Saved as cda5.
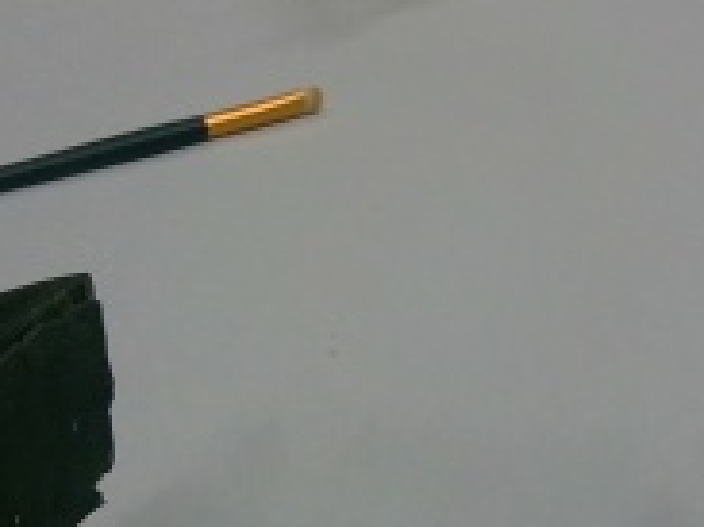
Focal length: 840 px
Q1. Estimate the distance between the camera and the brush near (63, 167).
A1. About 10.2 in

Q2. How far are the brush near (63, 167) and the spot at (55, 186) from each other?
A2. About 0.3 in

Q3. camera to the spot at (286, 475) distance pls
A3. About 6.9 in

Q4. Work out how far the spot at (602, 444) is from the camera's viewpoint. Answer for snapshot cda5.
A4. About 7.2 in

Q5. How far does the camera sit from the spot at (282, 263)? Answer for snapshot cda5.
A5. About 9.1 in

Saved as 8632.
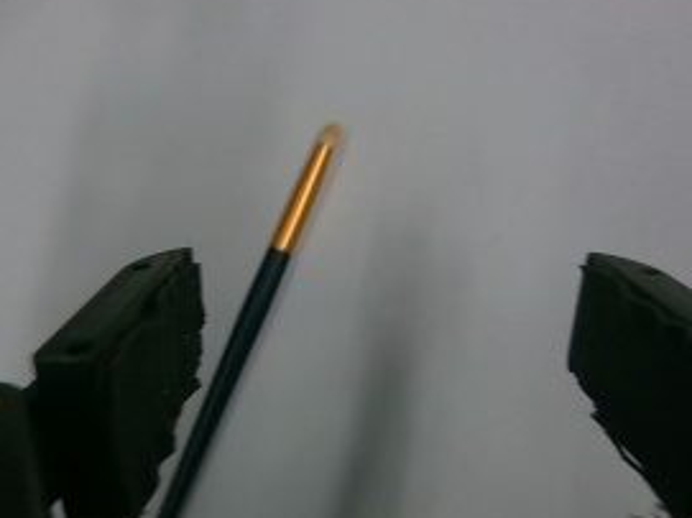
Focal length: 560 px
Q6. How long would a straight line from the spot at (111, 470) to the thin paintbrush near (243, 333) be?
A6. About 4.0 in

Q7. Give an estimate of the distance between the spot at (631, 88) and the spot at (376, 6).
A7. About 3.4 in

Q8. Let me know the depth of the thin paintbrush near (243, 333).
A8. About 6.6 in

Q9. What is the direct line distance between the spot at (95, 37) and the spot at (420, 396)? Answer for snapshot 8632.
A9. About 6.4 in

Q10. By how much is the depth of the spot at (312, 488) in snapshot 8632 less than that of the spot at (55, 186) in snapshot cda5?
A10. 3.7 in

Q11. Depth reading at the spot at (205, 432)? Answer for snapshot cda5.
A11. About 7.3 in

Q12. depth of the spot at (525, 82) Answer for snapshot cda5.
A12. About 12.5 in

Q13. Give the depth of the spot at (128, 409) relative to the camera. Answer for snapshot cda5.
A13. About 7.5 in

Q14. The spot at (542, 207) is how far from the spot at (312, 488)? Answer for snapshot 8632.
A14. About 4.3 in

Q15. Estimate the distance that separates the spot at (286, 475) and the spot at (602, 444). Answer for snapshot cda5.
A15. About 2.8 in

